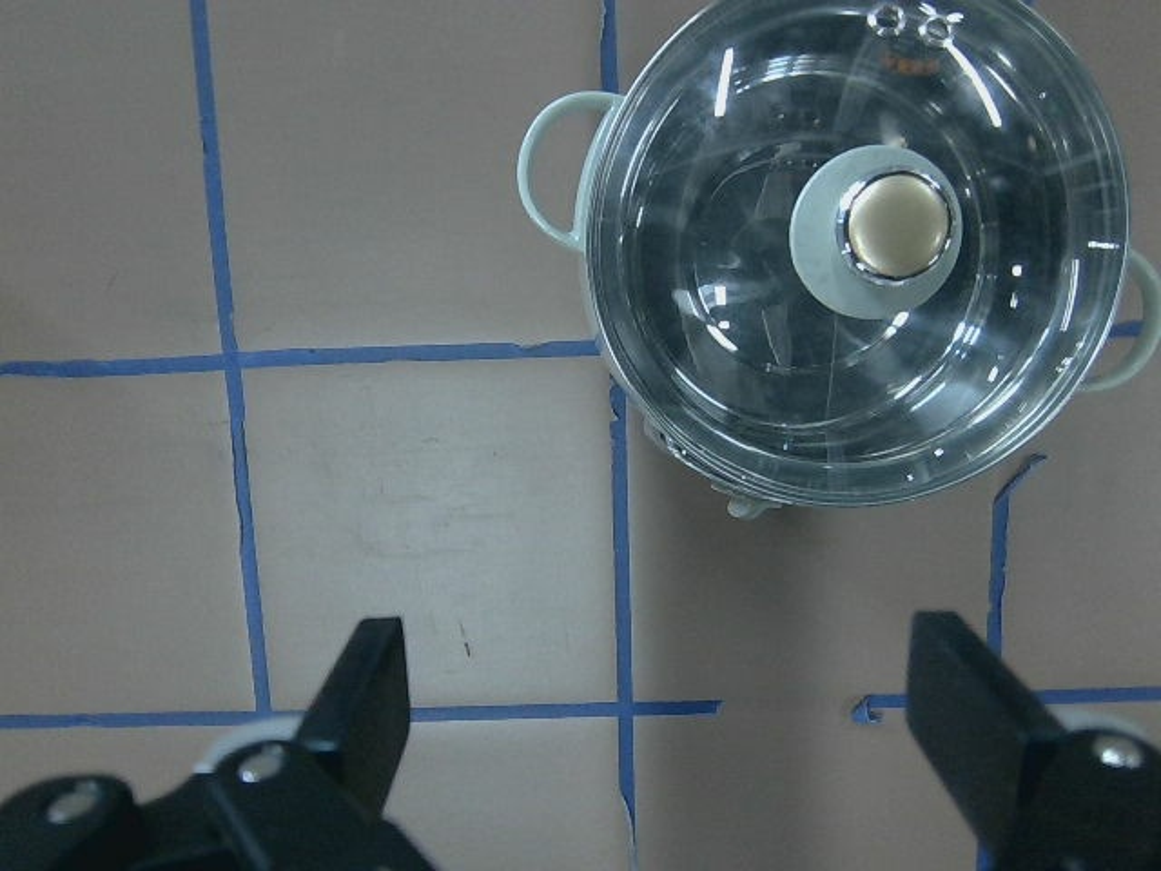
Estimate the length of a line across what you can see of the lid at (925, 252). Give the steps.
Real size: about 23.8 cm
Endpoints: (588, 252), (1125, 252)
Apparent size = 1125 - 588 = 537 px
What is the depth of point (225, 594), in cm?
55.1
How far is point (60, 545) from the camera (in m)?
0.547
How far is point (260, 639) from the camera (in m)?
0.556
